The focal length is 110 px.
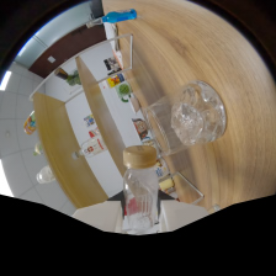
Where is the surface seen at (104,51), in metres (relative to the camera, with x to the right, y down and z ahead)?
(-0.831, -2.148, 1.852)

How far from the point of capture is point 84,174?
0.33 metres

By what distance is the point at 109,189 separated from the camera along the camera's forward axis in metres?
2.13

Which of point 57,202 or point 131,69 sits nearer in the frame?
point 131,69

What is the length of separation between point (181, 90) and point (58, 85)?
2982mm

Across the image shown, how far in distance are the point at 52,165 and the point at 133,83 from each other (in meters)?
0.48

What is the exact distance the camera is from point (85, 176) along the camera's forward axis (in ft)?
1.07

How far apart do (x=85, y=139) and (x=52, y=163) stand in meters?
2.00

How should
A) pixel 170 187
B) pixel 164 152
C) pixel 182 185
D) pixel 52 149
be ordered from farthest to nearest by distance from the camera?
pixel 170 187 → pixel 182 185 → pixel 52 149 → pixel 164 152

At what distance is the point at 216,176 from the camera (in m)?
0.15

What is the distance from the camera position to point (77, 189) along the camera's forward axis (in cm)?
24.9

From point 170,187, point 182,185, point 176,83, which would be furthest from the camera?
point 170,187

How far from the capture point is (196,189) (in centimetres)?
26.4

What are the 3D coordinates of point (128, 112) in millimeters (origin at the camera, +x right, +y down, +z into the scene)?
(-178, -497, 2010)

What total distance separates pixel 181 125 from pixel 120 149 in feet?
0.63

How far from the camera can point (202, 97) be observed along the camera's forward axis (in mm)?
90

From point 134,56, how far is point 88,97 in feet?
0.70

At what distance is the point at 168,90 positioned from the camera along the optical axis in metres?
0.20

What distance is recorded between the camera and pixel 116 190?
6.897ft

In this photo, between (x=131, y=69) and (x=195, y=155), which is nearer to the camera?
(x=195, y=155)

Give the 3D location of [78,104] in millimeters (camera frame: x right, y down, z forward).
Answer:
(-1262, -732, 1938)

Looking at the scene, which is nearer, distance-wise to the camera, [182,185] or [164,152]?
[164,152]
